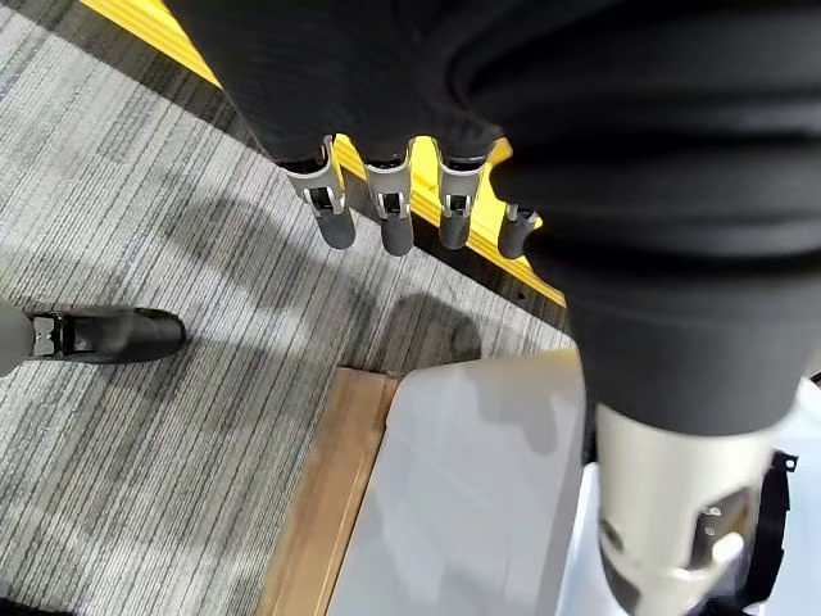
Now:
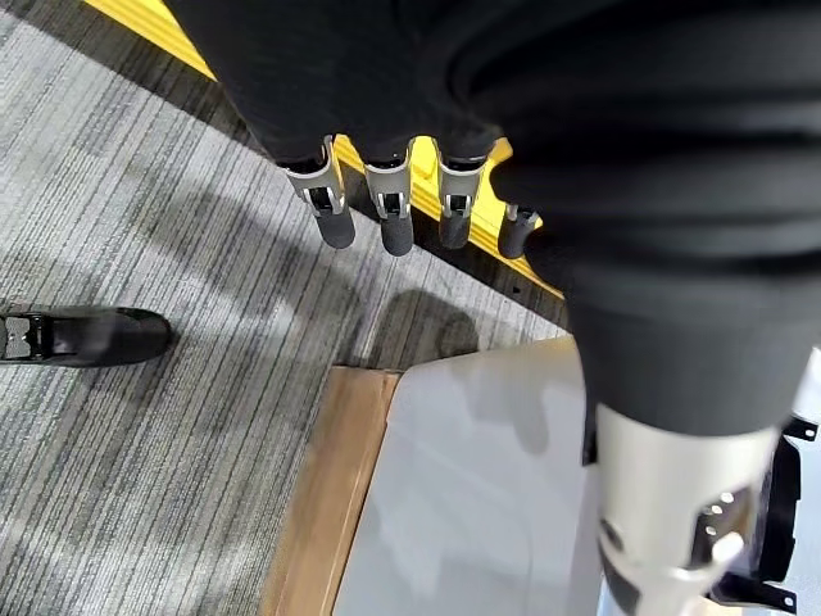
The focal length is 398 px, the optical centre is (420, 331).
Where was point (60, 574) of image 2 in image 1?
[75, 559]
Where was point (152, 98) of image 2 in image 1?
[171, 107]
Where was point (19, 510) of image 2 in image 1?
[38, 497]
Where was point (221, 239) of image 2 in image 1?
[234, 243]
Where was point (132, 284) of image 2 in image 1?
[149, 285]
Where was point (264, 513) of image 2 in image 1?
[268, 509]
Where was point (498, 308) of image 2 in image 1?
[502, 314]
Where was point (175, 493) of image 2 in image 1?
[184, 486]
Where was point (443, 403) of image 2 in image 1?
[438, 408]
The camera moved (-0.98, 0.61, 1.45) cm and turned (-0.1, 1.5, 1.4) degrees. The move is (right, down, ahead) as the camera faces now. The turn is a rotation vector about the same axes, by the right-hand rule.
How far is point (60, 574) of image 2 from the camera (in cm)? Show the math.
In image 1: (75, 559)
Lens distortion: small
Corrected for the turn = (75, 559) rotated by (0.1, -1.5, -1.4) degrees = (63, 572)
Parallax in x = 63 - 60 = 3 px, too small to triangulate
Depth ~ 41.9 cm
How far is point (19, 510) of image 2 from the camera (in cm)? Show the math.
In image 1: (38, 497)
Lens distortion: small
Corrected for the turn = (38, 497) rotated by (0.1, -1.5, -1.4) degrees = (22, 510)
Parallax in x = 22 - 19 = 3 px, too small to triangulate
Depth ~ 40.6 cm
